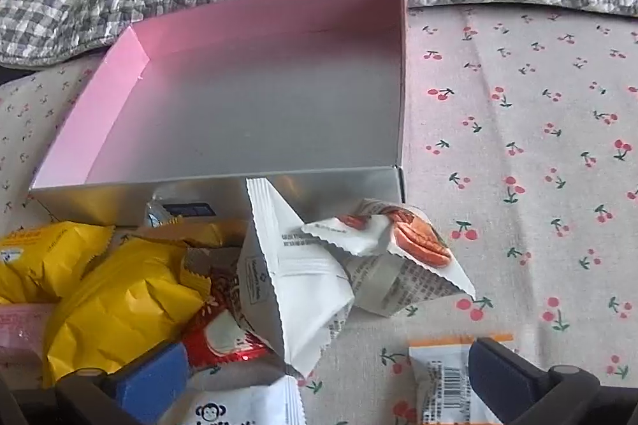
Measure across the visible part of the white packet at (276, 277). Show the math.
Actual span ≈ 4.4 cm
Opposite edges: (239, 310), (319, 241)
Apparent span = √((319 - 239)² + (310 - 241)²) = 106 px
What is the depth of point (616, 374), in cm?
19.3
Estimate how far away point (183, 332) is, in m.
0.216
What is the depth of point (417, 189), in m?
0.275
